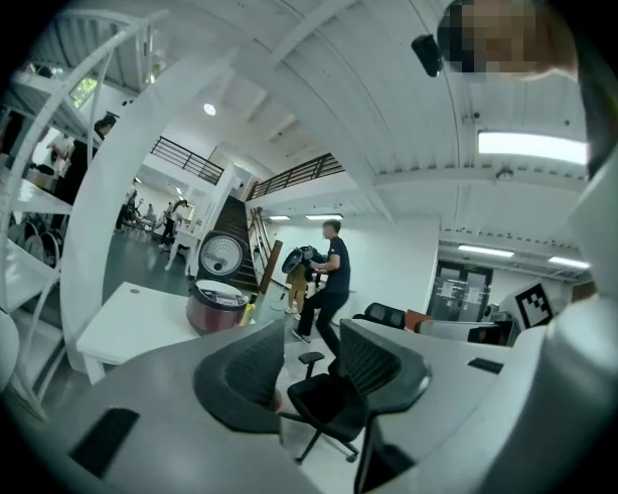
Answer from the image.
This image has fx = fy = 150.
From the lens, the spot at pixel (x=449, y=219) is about 2.3m away.
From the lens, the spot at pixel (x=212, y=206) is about 2.7m away.
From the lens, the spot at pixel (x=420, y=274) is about 2.4m away.
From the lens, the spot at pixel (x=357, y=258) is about 3.3m away.
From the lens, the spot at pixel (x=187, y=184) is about 4.3m away.
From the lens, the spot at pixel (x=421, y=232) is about 2.6m away.
